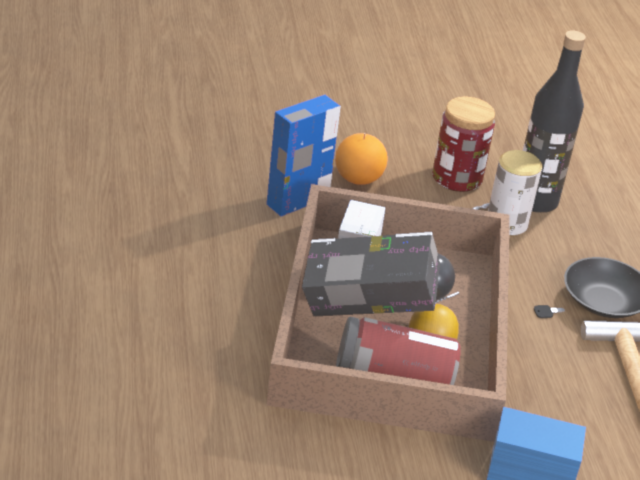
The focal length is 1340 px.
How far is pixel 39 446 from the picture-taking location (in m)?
1.646

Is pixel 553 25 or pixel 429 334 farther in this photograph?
pixel 553 25

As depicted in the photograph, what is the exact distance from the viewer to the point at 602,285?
200.1 centimetres

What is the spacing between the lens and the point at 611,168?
2.261 m

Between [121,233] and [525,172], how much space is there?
611 mm

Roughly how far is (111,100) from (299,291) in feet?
1.958

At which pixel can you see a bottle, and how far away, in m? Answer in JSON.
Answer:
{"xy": [556, 124], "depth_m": 2.037}

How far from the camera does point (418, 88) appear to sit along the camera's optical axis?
2405 millimetres

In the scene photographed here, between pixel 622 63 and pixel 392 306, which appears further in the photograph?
pixel 622 63

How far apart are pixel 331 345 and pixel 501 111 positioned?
2.356 ft

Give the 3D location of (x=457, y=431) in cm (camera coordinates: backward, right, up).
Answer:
(-172.6, 17.7, -24.7)

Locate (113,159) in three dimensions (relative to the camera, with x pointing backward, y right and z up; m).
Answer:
(-2.140, -0.330, 0.129)

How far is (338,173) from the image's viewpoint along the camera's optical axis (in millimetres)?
2171

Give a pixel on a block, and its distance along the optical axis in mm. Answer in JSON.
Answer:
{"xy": [535, 448], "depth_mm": 1622}

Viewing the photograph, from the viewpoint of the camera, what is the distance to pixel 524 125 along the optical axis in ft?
7.683

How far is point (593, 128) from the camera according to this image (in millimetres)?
2356

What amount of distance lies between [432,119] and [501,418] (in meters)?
0.798

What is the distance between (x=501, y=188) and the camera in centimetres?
203.6

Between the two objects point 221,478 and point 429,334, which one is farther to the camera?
point 429,334
